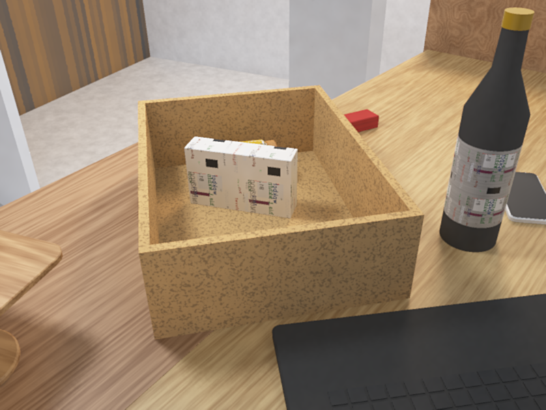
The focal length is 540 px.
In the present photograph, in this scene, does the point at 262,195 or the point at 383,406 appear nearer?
the point at 383,406

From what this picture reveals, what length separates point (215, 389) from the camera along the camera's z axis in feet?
1.749

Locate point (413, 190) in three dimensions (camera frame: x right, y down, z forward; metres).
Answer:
(0.221, -0.022, 0.845)

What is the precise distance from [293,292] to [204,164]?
0.262 m

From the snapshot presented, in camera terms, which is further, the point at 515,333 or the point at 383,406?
the point at 515,333

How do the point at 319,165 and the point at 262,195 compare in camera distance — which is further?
the point at 319,165

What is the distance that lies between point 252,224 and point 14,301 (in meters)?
0.345

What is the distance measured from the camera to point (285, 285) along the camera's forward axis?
58.7 centimetres

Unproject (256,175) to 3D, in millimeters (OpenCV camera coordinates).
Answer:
(-23, -41, 753)

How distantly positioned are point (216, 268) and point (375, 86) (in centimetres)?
81.1

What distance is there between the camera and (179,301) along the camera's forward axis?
567mm

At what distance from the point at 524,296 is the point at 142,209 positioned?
0.449 meters

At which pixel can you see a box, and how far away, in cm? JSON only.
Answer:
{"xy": [242, 176], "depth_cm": 76.1}

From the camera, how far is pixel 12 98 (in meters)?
1.844

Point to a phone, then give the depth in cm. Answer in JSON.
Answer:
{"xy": [527, 199], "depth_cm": 80.5}

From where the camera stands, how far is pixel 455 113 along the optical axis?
3.604 ft

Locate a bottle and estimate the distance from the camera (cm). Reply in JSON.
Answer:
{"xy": [489, 143], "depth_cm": 62.9}

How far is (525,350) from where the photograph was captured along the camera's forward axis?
1.822 ft

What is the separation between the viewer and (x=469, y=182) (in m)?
0.665

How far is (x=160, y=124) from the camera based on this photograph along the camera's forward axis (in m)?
0.869
